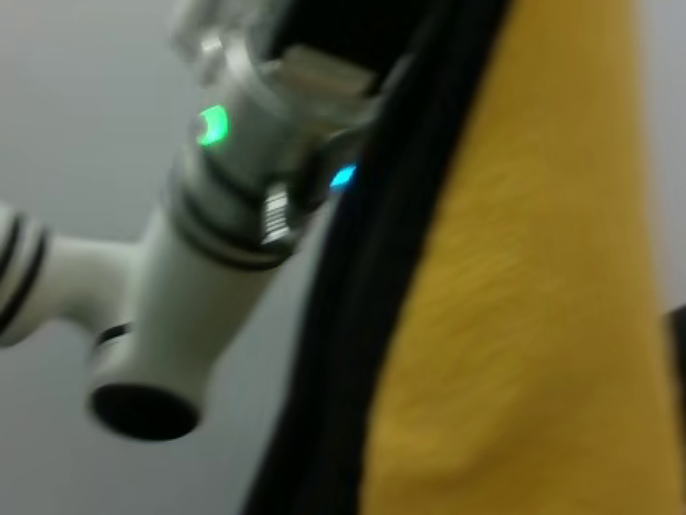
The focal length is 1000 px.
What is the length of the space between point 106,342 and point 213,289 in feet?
0.188

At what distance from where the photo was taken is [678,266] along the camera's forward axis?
2.273ft

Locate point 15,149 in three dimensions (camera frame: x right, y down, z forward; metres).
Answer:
(-0.207, -0.068, 0.640)

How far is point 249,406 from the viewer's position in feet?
2.149

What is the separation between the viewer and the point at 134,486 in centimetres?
65.0

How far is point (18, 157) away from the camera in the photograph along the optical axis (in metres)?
0.640

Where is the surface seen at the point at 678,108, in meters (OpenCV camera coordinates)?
(0.227, -0.101, 0.686)

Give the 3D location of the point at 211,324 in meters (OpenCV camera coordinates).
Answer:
(-0.053, 0.027, 0.401)

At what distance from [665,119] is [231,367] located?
336 millimetres

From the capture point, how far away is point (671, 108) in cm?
68.5

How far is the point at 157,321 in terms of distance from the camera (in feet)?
1.315

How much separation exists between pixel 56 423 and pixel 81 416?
0.053 feet

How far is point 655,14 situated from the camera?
67.8 cm

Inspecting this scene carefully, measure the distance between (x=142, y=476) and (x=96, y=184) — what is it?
192mm

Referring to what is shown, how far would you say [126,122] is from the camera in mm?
643

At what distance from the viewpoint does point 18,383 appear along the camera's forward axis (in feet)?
2.111
